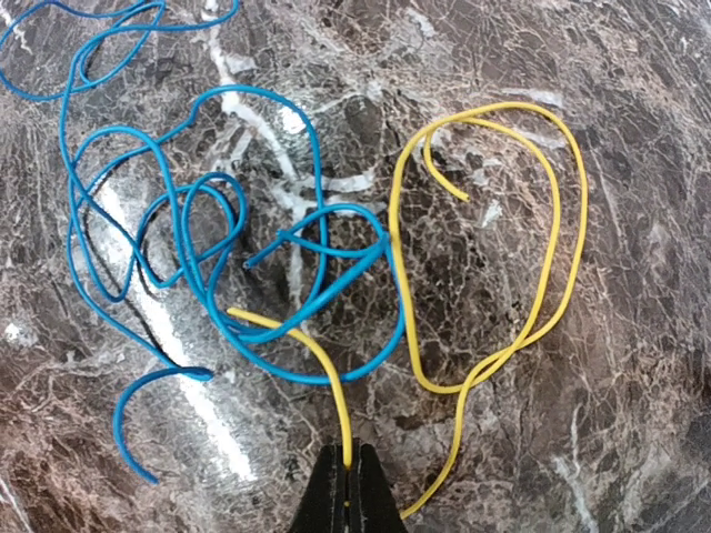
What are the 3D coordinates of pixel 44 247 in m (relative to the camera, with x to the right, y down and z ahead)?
(-0.127, -0.009, 0.126)

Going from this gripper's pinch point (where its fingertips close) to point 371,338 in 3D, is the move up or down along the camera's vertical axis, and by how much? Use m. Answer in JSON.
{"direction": "up", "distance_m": 0.031}

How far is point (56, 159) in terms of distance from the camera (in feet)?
0.424

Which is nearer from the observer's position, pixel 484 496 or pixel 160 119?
pixel 484 496

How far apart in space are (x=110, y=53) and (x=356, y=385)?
0.173 m

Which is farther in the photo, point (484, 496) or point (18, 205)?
point (18, 205)

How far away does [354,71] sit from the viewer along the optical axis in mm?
118

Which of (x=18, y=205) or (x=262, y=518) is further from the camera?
(x=18, y=205)

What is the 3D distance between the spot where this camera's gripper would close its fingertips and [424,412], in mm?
29

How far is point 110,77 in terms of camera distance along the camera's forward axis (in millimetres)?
129

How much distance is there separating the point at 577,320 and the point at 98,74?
21.2 centimetres

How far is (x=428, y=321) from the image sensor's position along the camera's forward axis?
10.9cm

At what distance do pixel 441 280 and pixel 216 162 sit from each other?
8.2 centimetres

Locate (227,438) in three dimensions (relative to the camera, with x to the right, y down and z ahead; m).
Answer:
(-0.039, 0.056, 0.113)

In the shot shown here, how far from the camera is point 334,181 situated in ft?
0.378

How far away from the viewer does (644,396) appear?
99mm

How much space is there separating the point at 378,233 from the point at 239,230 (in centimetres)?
4.3

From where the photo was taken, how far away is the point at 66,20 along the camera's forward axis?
0.455 ft

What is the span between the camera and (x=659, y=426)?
0.319ft

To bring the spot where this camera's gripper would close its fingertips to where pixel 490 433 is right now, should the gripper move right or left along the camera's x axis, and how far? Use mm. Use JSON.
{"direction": "right", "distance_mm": 45}

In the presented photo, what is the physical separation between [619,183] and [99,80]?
209mm

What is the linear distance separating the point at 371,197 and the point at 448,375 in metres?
0.058

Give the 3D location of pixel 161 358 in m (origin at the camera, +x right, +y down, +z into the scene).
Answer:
(-0.061, 0.030, 0.115)

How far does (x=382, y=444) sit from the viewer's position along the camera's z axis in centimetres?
10.8

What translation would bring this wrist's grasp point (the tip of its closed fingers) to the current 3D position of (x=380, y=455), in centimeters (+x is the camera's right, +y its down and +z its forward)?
(1.1, 0.6, 1.4)
